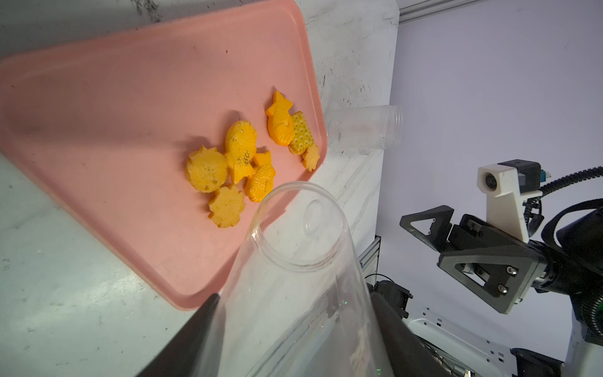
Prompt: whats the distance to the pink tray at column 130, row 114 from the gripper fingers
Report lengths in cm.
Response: 17.2

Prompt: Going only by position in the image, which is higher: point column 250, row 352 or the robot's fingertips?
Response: the robot's fingertips

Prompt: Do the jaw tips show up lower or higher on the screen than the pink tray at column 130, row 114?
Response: lower

